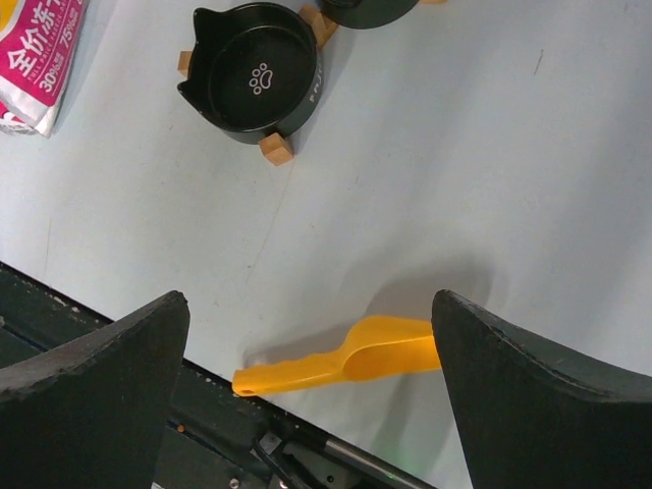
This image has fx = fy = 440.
Q1. What's the distance from my viewpoint to the spot at pixel (458, 309)? Answer in cm. Format: JSON
A1. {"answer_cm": 12.4}

Q2. Less than 30 centimetres from the camera: is that where the spot at pixel (389, 268) is? Format: JSON
A2. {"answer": false}

Q3. What's the length of the vector from the spot at pixel (389, 268) to the spot at pixel (285, 185)? Answer in cm. Format: JSON
A3. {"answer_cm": 13.2}

Q4. Pick the nearer of the spot at pixel (285, 185) and the spot at pixel (100, 370). Format: JSON
A4. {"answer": "spot at pixel (100, 370)"}

Q5. What is the true 3D distance from the spot at pixel (41, 145) to the spot at pixel (508, 90)? Answer in cm. Format: JSON
A5. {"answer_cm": 52.6}

Q6. Let me know the depth of the spot at pixel (41, 145). Answer in cm. Format: JSON
A6. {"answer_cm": 51.7}

